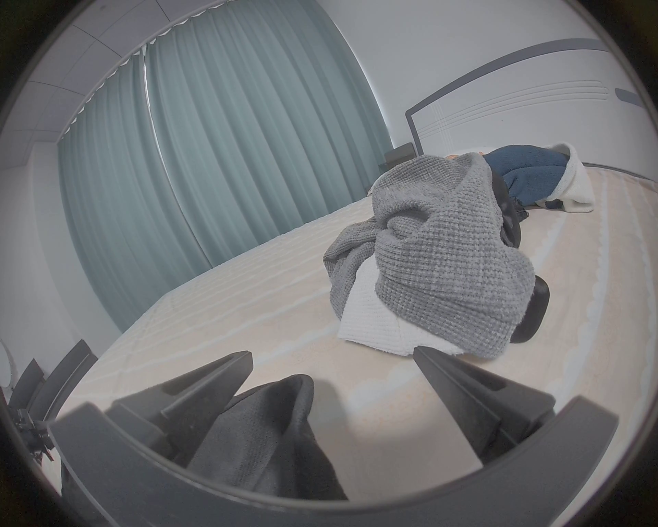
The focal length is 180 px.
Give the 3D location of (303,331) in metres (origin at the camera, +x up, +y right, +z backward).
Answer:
(-0.069, -0.026, -0.174)

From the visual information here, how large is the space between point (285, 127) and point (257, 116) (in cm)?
22.3

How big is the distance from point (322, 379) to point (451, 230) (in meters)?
0.126

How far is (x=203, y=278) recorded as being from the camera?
76.2cm

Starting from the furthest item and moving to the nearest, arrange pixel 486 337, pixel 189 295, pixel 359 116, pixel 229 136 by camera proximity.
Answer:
pixel 359 116 > pixel 229 136 > pixel 189 295 > pixel 486 337

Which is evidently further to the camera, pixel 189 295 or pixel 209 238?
pixel 209 238

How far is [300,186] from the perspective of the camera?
3.899 ft

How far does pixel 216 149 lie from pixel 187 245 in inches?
29.34

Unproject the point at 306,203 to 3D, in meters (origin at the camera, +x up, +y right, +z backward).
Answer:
(0.429, -0.160, -1.234)

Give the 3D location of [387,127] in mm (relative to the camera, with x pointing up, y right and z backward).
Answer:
(1087, 469, -1164)

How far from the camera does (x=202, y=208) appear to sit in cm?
109.0

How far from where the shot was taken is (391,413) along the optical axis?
0.256 ft

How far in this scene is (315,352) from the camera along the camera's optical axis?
0.468ft

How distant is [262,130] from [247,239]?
788mm

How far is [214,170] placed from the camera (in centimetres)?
102.6

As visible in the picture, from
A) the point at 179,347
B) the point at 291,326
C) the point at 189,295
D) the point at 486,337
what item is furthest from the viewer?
the point at 189,295

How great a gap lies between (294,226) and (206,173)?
76.1 cm

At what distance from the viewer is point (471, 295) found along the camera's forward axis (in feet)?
0.209

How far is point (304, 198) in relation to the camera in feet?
4.001

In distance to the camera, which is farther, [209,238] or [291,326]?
[209,238]

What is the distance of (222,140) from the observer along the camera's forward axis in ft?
3.186

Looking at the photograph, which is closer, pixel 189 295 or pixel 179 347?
pixel 179 347
